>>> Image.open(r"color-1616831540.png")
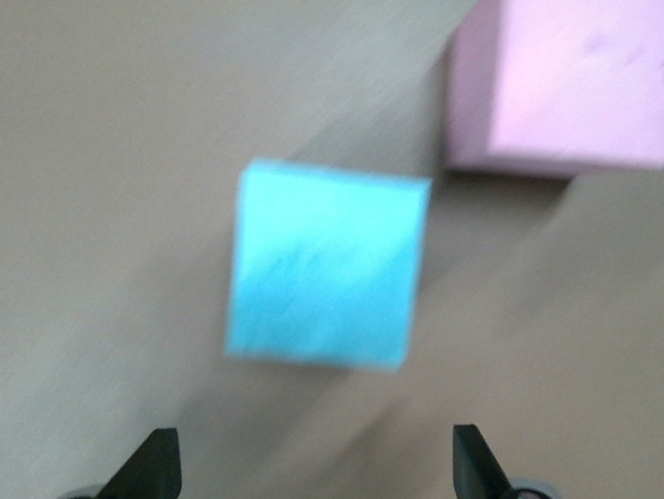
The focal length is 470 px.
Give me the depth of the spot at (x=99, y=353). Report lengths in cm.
21.1 cm

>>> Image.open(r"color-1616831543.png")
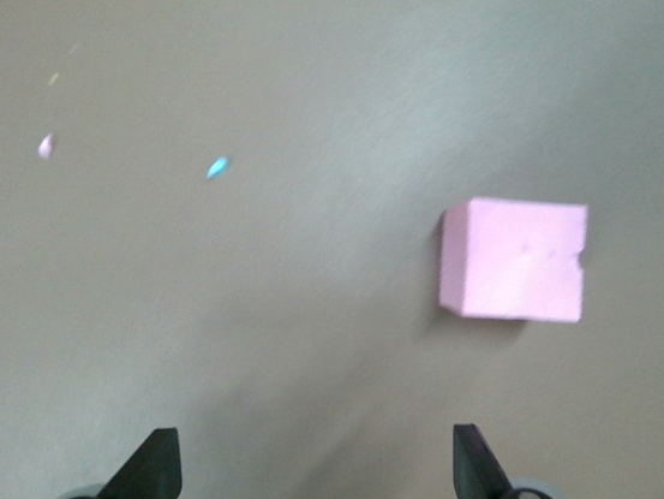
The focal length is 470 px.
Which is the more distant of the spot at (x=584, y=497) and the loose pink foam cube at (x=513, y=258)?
The spot at (x=584, y=497)

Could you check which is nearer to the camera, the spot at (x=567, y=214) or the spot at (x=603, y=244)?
The spot at (x=567, y=214)

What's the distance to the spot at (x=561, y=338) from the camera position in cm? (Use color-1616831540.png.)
21.4 cm

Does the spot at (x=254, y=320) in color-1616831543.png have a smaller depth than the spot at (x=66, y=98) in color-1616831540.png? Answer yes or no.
No

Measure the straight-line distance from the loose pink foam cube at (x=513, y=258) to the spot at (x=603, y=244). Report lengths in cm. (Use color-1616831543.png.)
9.5 cm

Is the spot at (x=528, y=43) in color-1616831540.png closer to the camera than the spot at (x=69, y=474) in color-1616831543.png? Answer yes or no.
Yes

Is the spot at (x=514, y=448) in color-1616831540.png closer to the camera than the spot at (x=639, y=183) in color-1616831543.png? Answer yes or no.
Yes

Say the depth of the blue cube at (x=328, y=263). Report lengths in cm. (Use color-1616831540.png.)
14.6 cm

